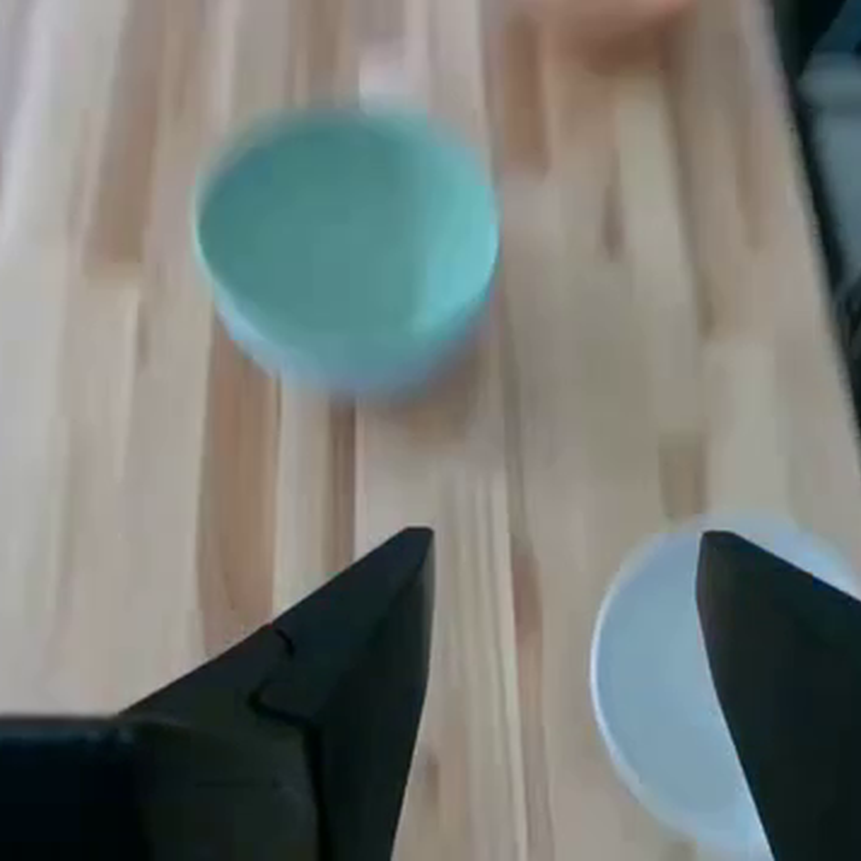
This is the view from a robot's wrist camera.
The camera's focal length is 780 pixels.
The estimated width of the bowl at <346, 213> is 143 mm.
